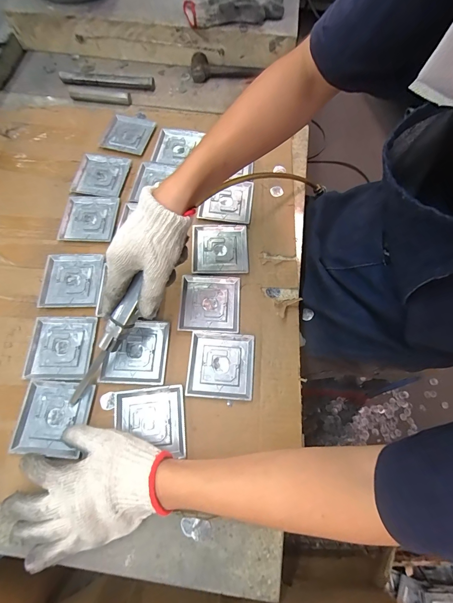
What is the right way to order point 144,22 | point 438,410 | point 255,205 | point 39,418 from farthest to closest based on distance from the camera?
point 438,410 > point 144,22 > point 255,205 > point 39,418

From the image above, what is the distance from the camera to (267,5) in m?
0.568

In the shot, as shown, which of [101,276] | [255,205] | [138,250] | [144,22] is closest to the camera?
[138,250]

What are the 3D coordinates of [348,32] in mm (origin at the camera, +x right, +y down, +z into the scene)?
(116, -255, 277)

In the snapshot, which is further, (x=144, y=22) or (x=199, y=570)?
(x=144, y=22)

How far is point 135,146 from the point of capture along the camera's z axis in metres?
0.556

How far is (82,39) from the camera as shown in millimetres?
629

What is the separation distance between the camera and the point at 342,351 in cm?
47.1

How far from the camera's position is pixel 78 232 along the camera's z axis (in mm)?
491

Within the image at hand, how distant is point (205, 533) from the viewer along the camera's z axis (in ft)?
1.146

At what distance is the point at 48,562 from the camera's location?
324 millimetres

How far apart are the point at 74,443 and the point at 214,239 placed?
0.344 m

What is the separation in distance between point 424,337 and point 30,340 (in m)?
0.510

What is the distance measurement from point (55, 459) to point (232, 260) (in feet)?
1.189

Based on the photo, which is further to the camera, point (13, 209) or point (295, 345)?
point (13, 209)

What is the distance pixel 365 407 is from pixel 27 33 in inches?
56.14

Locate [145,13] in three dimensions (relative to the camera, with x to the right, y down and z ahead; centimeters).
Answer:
(-16.5, -58.7, 59.5)

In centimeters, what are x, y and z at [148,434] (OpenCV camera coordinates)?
(-10.1, 17.3, 38.0)

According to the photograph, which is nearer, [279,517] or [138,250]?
[279,517]

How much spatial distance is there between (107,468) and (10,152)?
599mm

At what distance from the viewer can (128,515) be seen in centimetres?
33.0

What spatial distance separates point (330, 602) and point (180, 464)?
0.836 ft

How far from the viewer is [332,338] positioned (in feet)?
1.550
